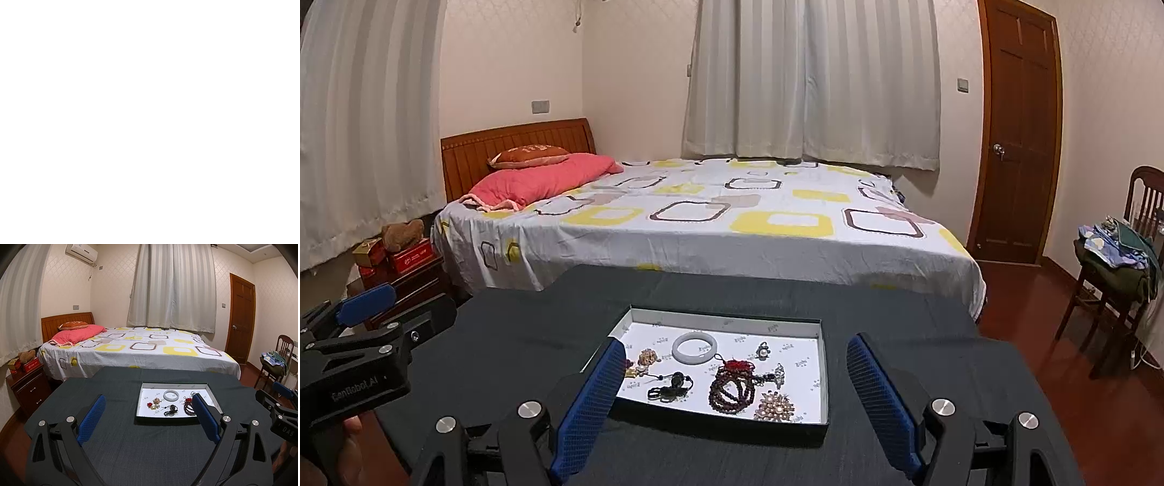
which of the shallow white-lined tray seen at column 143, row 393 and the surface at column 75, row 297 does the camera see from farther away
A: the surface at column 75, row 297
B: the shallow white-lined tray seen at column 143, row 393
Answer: A
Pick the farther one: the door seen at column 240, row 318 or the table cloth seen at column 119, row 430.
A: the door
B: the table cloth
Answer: A
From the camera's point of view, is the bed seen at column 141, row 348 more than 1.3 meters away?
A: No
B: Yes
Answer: A
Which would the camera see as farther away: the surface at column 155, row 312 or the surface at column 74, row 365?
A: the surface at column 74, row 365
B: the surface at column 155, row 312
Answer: B
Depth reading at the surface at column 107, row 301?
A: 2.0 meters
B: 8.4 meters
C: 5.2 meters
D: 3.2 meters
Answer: A
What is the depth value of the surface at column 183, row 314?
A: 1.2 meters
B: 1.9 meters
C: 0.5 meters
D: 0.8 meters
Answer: B
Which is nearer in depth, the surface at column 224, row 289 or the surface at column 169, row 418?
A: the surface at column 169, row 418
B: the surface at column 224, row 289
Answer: A
